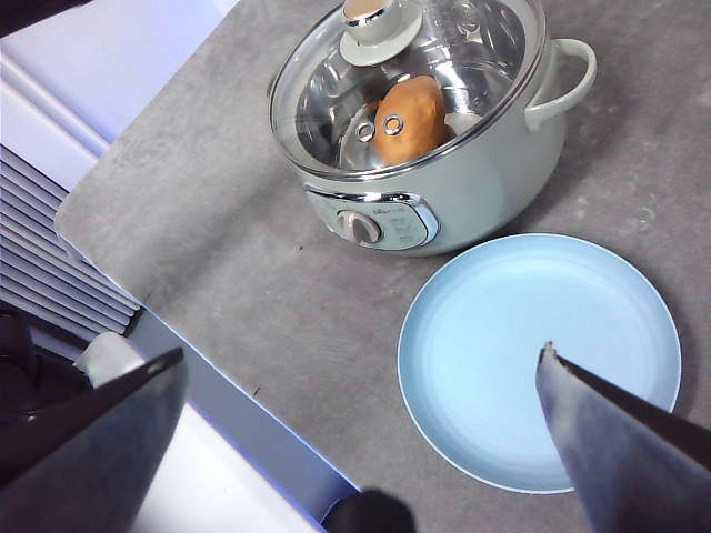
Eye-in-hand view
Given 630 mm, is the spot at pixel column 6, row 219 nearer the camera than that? Nope.
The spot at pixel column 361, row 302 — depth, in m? Its depth is about 0.482 m.
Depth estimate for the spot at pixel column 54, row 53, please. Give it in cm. 124.7 cm from the camera.
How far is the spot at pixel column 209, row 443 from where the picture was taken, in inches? Around 19.0 in.
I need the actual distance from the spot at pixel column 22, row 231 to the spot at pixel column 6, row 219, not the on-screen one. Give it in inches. Approximately 2.1 in.
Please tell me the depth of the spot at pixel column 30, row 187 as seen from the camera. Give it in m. Roughly 1.335 m from the viewpoint.
